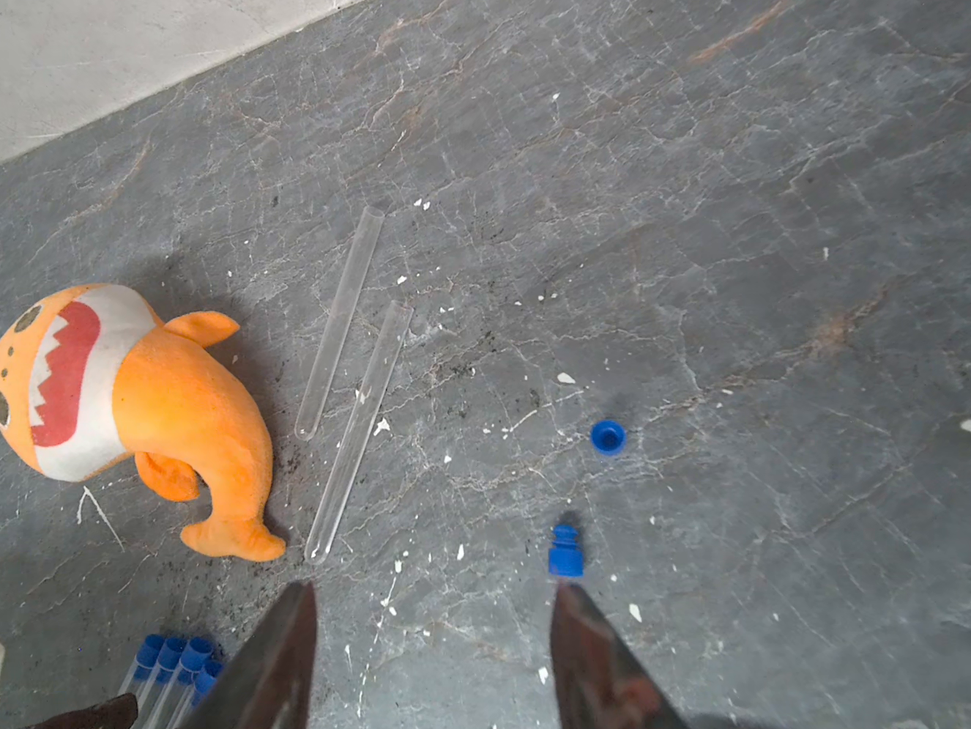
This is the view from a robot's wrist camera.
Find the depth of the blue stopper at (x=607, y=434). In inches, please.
approx. 9.3 inches
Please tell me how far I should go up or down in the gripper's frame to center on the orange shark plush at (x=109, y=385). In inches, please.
2.8 inches down
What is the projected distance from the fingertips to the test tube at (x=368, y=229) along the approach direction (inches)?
approx. 10.8 inches
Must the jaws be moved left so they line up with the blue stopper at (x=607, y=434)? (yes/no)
no
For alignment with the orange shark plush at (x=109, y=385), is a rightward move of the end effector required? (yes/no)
no
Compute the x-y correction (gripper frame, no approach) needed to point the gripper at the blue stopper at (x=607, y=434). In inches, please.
3.2 inches right, 2.5 inches down
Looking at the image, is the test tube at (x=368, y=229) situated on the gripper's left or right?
left
